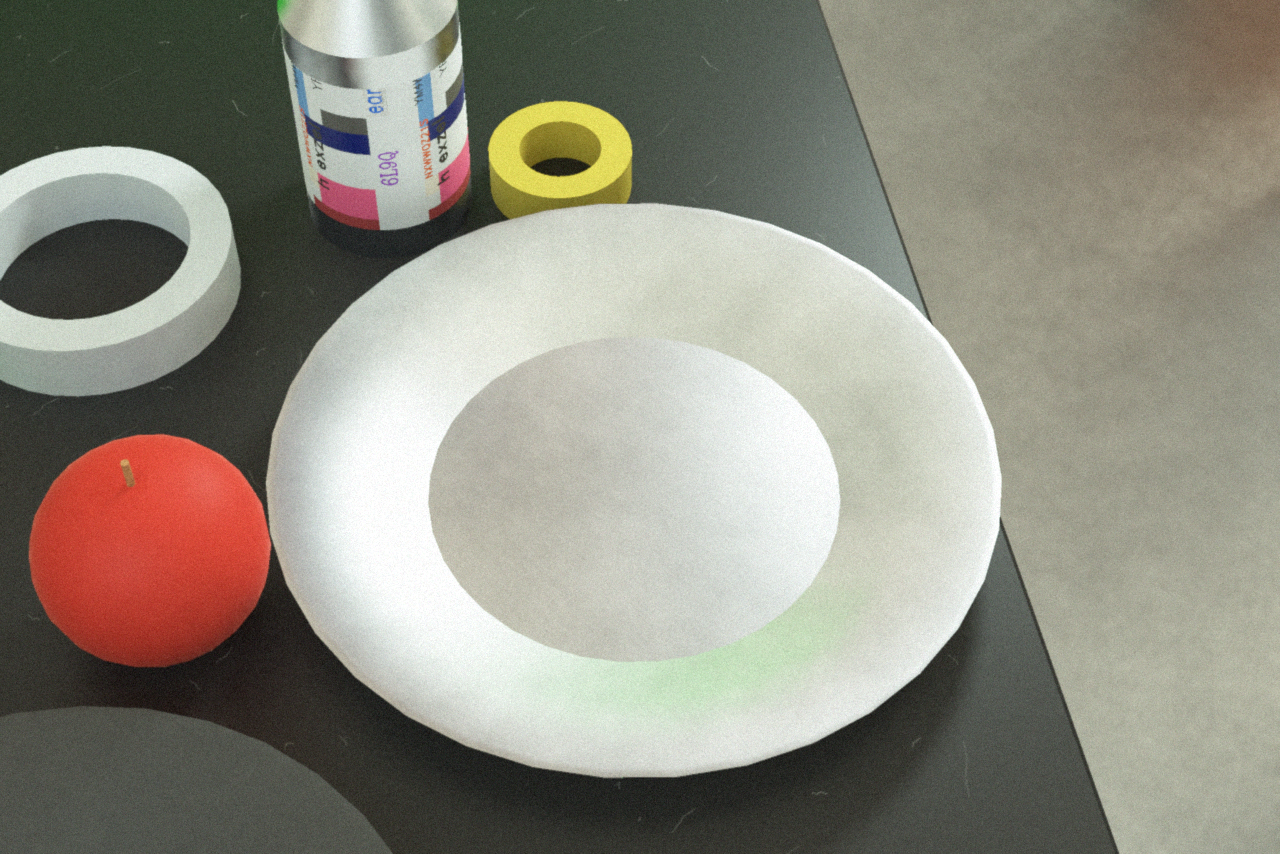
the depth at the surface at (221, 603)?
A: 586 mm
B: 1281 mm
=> A: 586 mm
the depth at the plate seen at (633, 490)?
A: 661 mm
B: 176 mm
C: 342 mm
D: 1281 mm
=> A: 661 mm
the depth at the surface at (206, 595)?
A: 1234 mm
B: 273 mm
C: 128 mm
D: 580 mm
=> D: 580 mm
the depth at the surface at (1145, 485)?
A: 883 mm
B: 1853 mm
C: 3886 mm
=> B: 1853 mm
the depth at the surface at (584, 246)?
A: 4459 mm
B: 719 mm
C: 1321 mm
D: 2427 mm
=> B: 719 mm
